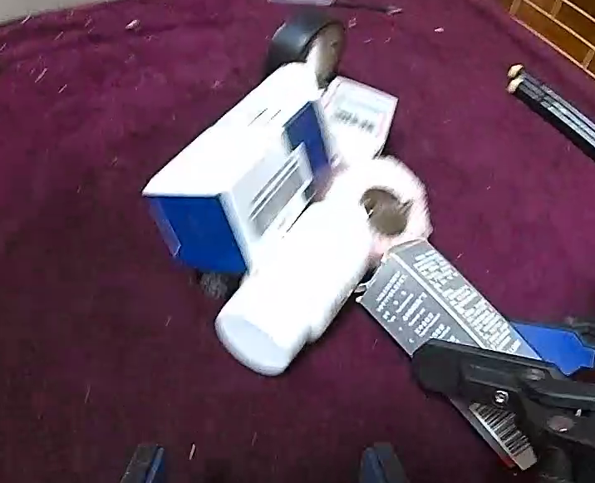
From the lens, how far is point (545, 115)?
14.57 inches

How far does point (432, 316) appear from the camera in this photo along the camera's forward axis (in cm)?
18.3

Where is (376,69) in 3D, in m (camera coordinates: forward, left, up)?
(0.356, -0.058, 0.127)

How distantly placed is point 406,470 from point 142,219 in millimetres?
152

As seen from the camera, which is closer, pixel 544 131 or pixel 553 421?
pixel 553 421

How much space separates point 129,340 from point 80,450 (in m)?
0.05

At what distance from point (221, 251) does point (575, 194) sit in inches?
10.16

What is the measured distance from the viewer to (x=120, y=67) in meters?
0.30

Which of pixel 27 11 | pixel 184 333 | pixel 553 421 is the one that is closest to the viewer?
pixel 553 421

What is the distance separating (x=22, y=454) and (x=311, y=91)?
0.18 meters

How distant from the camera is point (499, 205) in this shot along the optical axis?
28.0 cm

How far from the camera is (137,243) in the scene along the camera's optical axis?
210mm

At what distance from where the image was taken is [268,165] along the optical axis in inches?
6.97

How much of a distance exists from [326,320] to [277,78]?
0.378 ft

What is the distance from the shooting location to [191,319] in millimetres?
191

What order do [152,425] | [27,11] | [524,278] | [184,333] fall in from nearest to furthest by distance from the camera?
[152,425]
[184,333]
[524,278]
[27,11]

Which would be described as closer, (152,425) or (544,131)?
(152,425)

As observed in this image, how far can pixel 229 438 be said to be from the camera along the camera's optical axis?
16.3 centimetres

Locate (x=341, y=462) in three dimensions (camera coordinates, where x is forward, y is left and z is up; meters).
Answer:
(0.164, -0.016, -0.076)

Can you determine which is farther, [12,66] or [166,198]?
[12,66]

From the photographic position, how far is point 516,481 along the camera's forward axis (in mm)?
170

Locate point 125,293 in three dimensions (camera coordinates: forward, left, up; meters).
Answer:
(0.193, 0.068, -0.019)

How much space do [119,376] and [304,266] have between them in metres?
0.08
